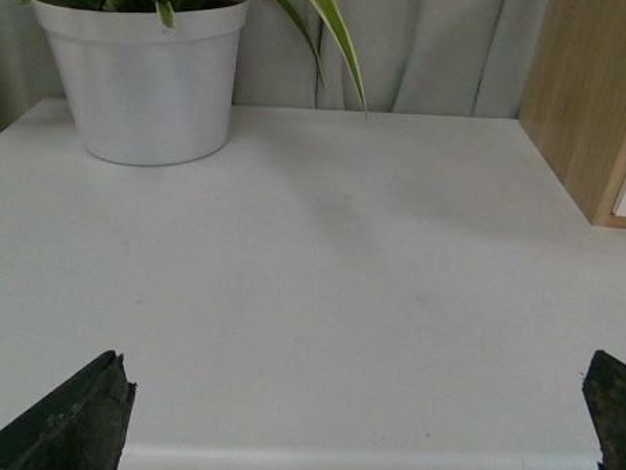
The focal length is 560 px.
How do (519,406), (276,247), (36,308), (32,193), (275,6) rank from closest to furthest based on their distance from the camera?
(519,406), (36,308), (276,247), (32,193), (275,6)

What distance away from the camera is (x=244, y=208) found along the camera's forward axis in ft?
1.51

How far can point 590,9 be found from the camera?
504mm

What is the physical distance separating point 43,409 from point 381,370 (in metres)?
0.25

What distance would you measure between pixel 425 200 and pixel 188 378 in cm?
27.9

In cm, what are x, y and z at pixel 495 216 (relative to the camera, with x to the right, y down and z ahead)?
(15.3, -1.5, 47.2)

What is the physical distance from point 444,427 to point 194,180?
315 mm

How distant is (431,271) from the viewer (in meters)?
0.40

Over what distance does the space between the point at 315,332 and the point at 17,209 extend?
0.27 meters

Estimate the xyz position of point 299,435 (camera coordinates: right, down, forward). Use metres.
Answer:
(-0.007, 0.098, 0.266)

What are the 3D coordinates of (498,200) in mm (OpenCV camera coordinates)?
(163, -30, 497)

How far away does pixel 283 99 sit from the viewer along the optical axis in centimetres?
66.3

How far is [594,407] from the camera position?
96mm

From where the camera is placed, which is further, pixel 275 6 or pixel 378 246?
pixel 275 6

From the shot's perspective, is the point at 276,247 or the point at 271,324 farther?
the point at 276,247

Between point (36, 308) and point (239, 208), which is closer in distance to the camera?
point (36, 308)

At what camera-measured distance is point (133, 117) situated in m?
0.48

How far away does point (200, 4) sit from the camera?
18.88 inches

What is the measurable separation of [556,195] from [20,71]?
0.60m

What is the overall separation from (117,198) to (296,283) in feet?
0.61

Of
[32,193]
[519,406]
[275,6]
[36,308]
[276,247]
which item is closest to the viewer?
[519,406]

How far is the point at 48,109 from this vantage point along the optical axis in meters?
0.64

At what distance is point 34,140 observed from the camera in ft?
1.83
